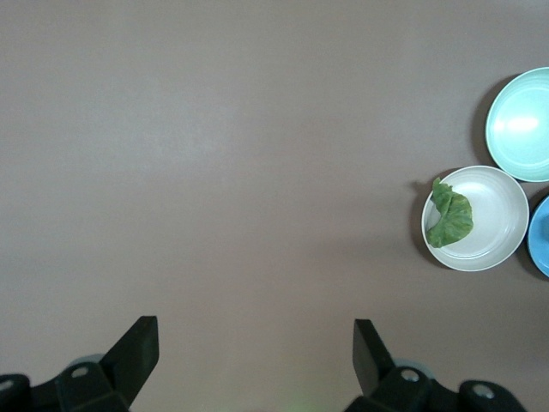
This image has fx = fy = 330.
range to pixel x=33, y=159	62.0 cm
nearest to cam (pixel x=117, y=360|pixel x=31, y=45)	Pixel x=117, y=360
pixel x=343, y=106 to pixel x=33, y=159 dist	58.8 cm
